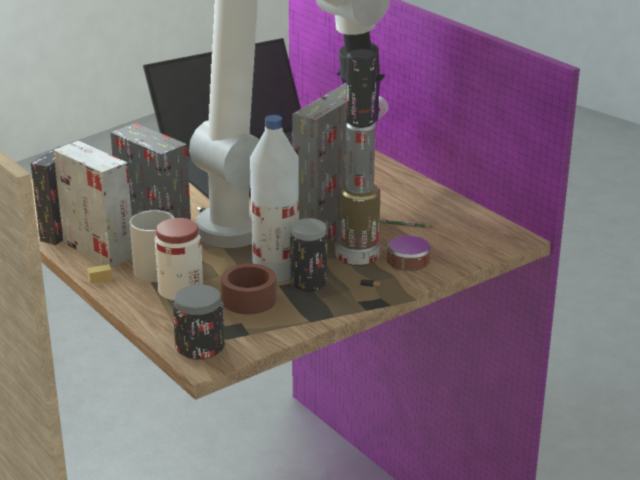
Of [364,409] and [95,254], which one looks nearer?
[95,254]

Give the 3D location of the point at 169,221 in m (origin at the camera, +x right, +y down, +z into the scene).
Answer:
(-0.272, -0.033, 2.238)

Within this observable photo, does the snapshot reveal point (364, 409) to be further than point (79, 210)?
Yes

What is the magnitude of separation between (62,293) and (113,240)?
5.671 feet

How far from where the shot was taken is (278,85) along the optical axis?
114.02 inches

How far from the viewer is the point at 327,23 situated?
2853mm

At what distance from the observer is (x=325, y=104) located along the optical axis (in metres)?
2.342

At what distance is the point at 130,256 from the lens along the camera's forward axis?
238.6 cm

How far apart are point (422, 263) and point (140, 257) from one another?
0.530 meters

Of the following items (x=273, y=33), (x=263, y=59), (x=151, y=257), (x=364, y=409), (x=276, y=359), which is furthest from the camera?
(x=273, y=33)

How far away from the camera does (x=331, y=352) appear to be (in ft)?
10.694

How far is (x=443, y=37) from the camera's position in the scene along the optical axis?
2539mm

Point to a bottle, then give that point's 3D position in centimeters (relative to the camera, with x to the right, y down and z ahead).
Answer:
(274, 198), at (-8.2, -7.5, 223.3)

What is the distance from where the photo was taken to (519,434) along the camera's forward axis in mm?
2711

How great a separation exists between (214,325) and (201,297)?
0.052 metres

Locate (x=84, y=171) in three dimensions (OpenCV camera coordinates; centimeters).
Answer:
(-43.8, -12.7, 230.1)

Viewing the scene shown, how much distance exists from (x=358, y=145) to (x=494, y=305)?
0.586 meters

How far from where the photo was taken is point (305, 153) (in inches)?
91.47
